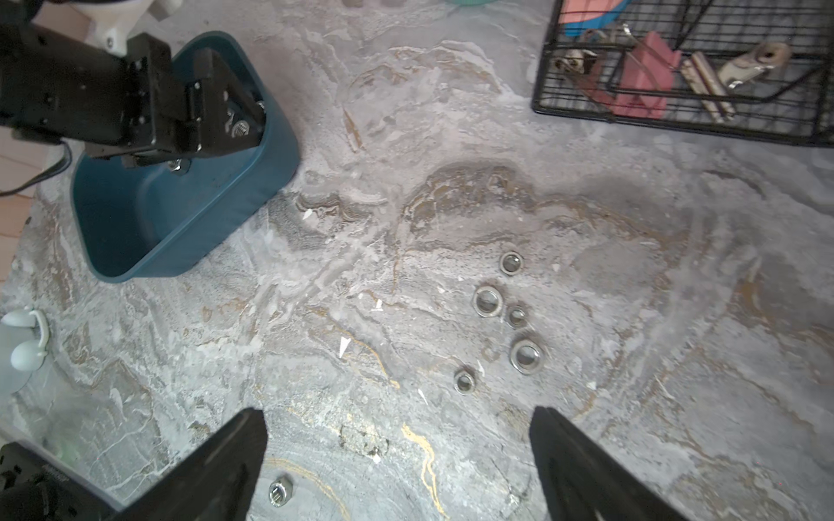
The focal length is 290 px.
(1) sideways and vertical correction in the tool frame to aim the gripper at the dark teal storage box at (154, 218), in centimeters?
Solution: left 31.0 and down 3.4
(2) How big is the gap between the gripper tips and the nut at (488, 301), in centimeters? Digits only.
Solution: 17.2
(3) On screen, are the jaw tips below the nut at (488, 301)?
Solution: yes
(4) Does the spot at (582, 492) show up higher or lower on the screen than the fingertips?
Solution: lower
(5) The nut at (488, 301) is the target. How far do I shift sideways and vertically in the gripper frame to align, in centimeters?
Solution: right 7.3 and down 5.5
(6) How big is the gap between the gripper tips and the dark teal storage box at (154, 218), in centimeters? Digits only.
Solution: 42.0
